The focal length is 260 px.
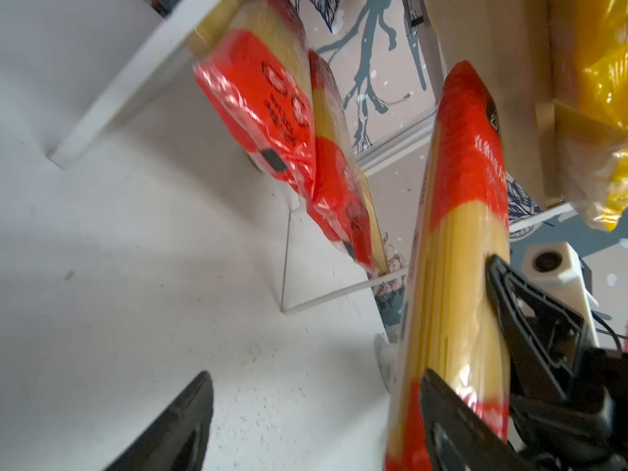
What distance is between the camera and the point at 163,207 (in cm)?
28.3

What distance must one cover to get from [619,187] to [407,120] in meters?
0.737

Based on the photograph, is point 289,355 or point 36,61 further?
point 289,355

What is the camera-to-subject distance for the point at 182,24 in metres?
0.152

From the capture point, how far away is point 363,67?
0.651 metres

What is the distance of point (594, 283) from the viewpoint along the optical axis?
22.41 inches

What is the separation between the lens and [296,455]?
30.3 centimetres

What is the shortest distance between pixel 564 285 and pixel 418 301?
160mm

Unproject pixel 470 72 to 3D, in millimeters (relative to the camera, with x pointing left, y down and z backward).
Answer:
(-126, -122, -209)

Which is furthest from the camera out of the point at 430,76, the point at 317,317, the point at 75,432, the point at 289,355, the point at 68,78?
the point at 430,76

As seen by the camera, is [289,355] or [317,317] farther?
[317,317]

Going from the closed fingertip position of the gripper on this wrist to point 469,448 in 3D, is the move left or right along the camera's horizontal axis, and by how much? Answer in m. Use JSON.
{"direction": "right", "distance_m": 0.039}

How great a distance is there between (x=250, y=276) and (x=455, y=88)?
0.294m

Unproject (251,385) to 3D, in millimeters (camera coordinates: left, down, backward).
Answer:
(68, 151, -289)

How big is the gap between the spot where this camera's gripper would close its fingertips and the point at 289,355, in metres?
0.284

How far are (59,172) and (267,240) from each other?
25.4cm

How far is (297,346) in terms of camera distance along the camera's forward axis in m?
0.381

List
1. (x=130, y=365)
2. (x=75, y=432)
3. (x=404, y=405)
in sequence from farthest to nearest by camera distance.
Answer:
(x=130, y=365) → (x=75, y=432) → (x=404, y=405)

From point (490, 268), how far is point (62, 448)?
273mm

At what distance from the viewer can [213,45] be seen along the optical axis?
0.166 meters

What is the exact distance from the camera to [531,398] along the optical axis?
160mm

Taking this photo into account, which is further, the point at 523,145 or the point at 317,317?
the point at 317,317

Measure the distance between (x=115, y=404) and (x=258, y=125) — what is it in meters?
0.203

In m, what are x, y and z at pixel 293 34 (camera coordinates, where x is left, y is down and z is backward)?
(0.020, -0.185, -0.257)

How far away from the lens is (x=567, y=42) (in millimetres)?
146

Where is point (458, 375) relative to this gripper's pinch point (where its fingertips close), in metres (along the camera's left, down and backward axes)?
(-0.070, 0.015, -0.034)

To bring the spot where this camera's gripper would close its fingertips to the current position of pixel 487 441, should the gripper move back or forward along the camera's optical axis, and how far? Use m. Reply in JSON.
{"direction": "back", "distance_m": 0.031}
